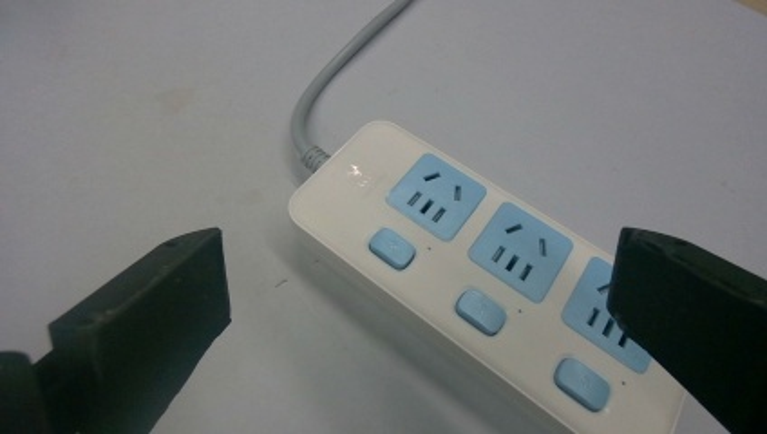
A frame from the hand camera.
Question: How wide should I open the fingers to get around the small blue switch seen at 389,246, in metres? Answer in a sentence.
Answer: The width of the small blue switch seen at 389,246 is 0.012 m.

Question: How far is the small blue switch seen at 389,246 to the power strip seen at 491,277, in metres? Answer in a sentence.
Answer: distance from the small blue switch seen at 389,246 to the power strip seen at 491,277 is roughly 0.042 m

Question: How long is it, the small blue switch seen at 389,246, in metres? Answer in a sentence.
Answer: A ruler laid along the small blue switch seen at 389,246 would read about 0.018 m.

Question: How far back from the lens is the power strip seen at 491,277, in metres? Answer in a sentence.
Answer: The distance between the lens and the power strip seen at 491,277 is 0.157 m.

